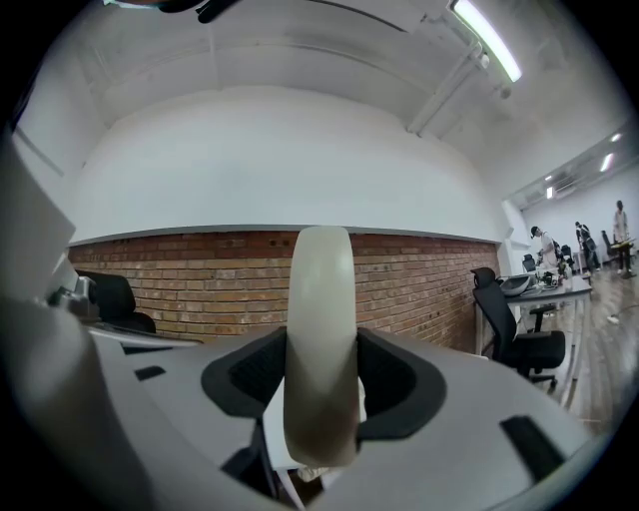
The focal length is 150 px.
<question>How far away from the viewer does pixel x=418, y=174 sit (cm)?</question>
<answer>118.3 cm</answer>
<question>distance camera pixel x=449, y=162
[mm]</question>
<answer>1530 mm</answer>
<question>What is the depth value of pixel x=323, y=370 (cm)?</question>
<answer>8.6 cm</answer>
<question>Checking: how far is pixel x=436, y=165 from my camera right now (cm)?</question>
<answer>136.1 cm</answer>
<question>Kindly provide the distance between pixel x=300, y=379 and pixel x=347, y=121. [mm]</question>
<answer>1728 mm</answer>
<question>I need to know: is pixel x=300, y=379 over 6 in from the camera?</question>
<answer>no</answer>
